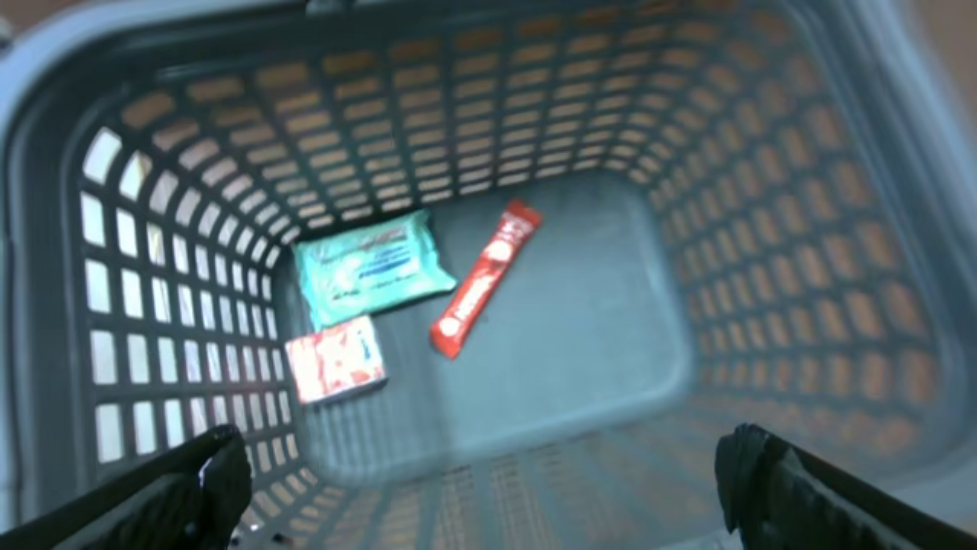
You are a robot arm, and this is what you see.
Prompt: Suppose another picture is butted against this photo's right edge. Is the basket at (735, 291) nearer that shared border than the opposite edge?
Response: Yes

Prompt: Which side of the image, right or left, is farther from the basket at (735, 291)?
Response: Left

